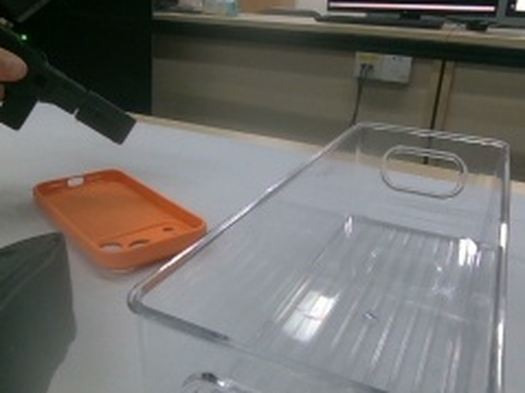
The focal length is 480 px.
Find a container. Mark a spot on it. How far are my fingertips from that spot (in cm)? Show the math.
Where the fingertips would meet: pixel (300, 242), depth ≈ 11.2 cm
Container: pixel (348, 282), depth ≈ 28.4 cm
Forward = object depth - fingertip depth = 28.4 - 11.2 = 17.2 cm
Right of the fingertips ≈ 4.2 cm
Down from the fingertips ≈ 3.4 cm
Straight-line distance = sqrt(forward^2 + right^2 + down^2) = sqrt(17.2^2 + 4.2^2 + 3.4^2) = 18.0 cm
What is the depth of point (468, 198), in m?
0.328
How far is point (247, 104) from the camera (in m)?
1.722
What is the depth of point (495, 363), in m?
0.116
